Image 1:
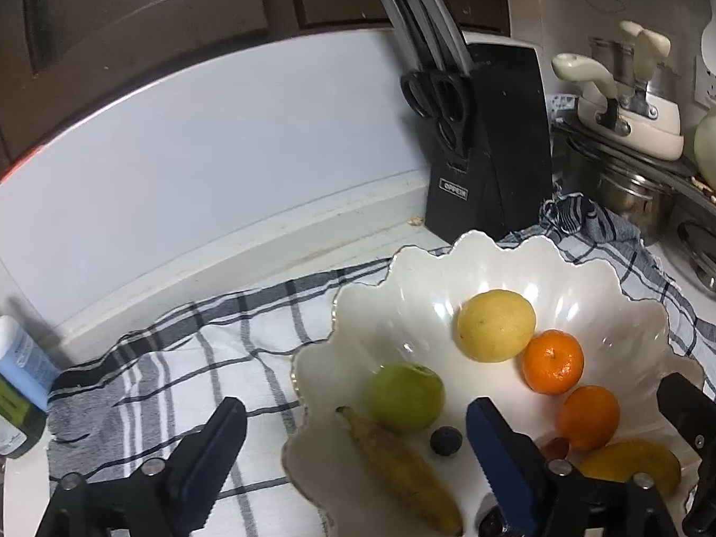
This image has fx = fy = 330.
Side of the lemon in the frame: right.
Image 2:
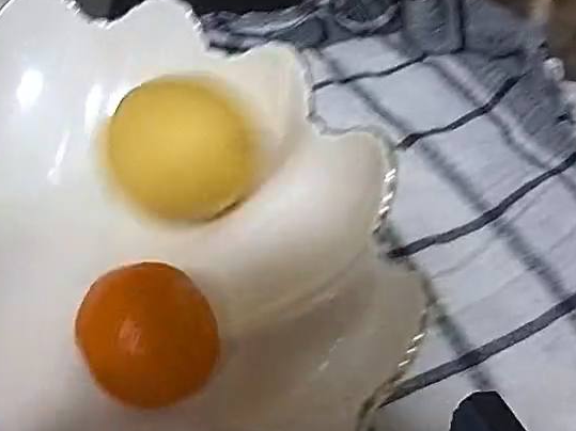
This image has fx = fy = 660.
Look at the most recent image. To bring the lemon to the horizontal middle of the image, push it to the right.
